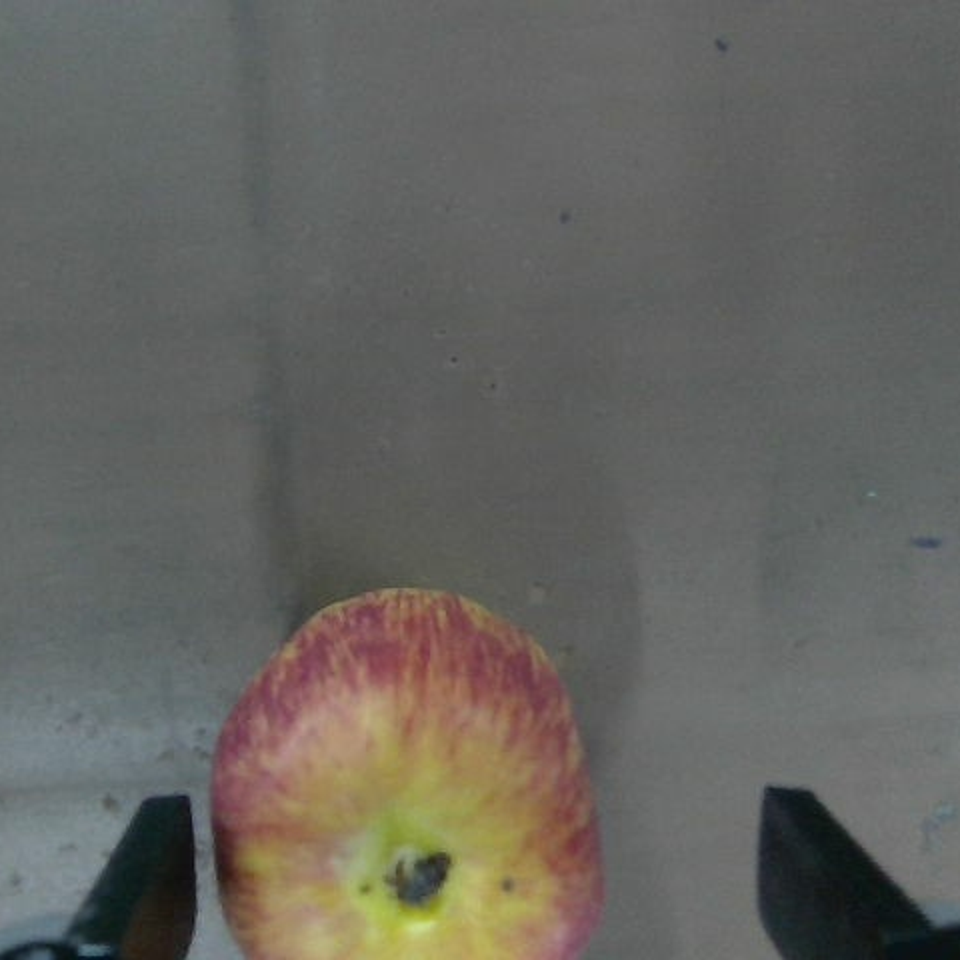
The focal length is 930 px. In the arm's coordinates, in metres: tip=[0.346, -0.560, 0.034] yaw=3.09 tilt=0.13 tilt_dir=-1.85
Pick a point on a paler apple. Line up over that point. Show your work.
Paler apple: pixel (405, 815)
Where the gripper would land: (471, 817)
Gap right in the picture: about -0.012 m
Gap up in the picture: about 0.012 m
Picture right, in the arm's axes = (cos(yaw), sin(yaw)) = (cos(3.09), sin(3.09)) = (-0.999, 0.052)
Picture up, in the arm's axes = (-sin(yaw), cos(yaw)) = (-0.052, -0.999)
Move = gap right * picture right + gap up * picture up = -0.012 * (-0.999, 0.052) + 0.012 * (-0.052, -0.999) = (0.011, -0.013) m
Goal = tip + move = (0.346, -0.560) + (0.011, -0.013) = (0.357, -0.573) m
Length of the move = sqrt(0.011^2 + (-0.013)^2) = 0.017 m
Lined up before the move (within 0.02 m)? 0.017 < 0.02, so yes
